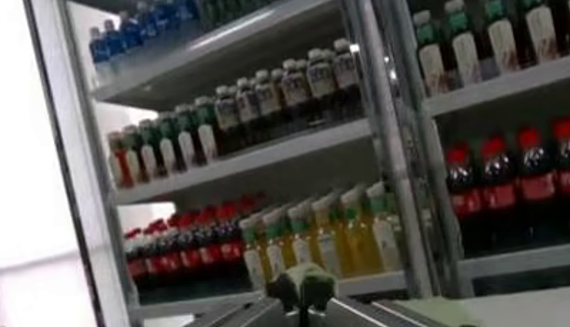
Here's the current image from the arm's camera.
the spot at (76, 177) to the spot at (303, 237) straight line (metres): 1.67
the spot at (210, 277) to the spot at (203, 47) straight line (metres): 0.64
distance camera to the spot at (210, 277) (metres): 1.32
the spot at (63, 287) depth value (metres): 2.58
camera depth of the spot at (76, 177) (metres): 2.42
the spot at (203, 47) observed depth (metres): 1.32
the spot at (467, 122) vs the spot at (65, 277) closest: spot at (467, 122)
